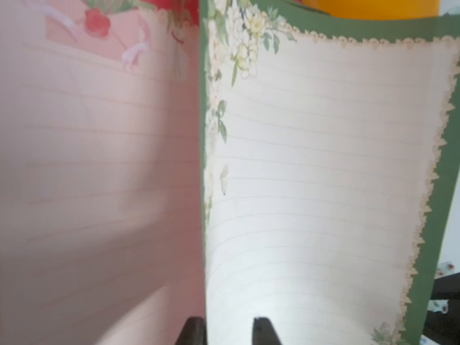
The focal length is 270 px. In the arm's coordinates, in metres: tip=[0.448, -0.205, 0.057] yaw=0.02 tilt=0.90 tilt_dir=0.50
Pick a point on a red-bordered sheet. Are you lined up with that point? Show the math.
Red-bordered sheet: at (85, 178)
Going straight down, the gripper lands at: (203, 315)
Error right in the picture ≈ -0.034 m
Error up in the picture ≈ 0.051 m
Picture right, in the arm's axes = (cos(yaw), sin(yaw)) = (cos(0.02), sin(0.02)) = (1.000, 0.020)
Picture up, in the arm's axes = (-sin(yaw), cos(yaw)) = (-0.020, 1.000)
Move = error right * picture right + error up * picture up = -0.034 * (1.000, 0.020) + 0.051 * (-0.020, 1.000) = (-0.035, 0.050) m
Goal = tip + move = (0.448, -0.205) + (-0.035, 0.050) = (0.413, -0.155) m
Length of the move = sqrt((-0.035)^2 + 0.050^2) = 0.061 m
Lined up (within 0.02 m)? 0.061 >= 0.02, so no
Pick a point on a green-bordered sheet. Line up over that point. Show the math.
Green-bordered sheet: at (317, 178)
Going straight down, the gripper lands at: (203, 315)
Error right in the picture ≈ 0.066 m
Error up in the picture ≈ 0.044 m
Picture right, in the arm's axes = (cos(yaw), sin(yaw)) = (cos(0.02), sin(0.02)) = (1.000, 0.020)
Picture up, in the arm's axes = (-sin(yaw), cos(yaw)) = (-0.020, 1.000)
Move = error right * picture right + error up * picture up = 0.066 * (1.000, 0.020) + 0.044 * (-0.020, 1.000) = (0.065, 0.045) m
Goal = tip + move = (0.448, -0.205) + (0.065, 0.045) = (0.513, -0.160) m
Length of the move = sqrt(0.065^2 + 0.045^2) = 0.079 m
Lined up before moving (within 0.02 m)? 0.079 >= 0.02, so no
